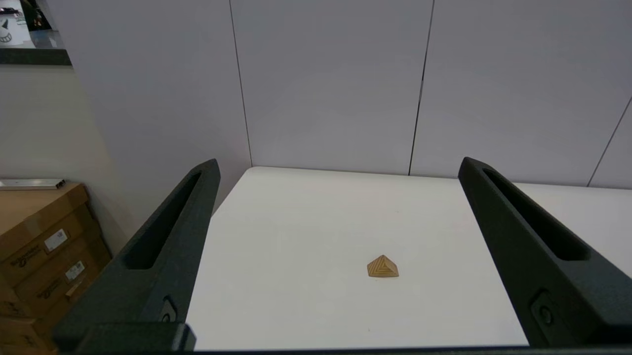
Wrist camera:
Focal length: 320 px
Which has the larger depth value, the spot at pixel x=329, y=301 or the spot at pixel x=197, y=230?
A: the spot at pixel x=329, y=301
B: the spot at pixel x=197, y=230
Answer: A
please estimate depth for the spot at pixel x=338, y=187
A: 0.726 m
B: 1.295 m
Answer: A
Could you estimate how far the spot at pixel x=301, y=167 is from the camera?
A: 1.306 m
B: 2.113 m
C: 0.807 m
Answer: C
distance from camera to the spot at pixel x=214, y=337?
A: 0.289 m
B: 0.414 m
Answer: B
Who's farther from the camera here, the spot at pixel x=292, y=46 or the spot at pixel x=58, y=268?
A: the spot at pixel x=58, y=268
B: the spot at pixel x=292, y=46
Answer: A
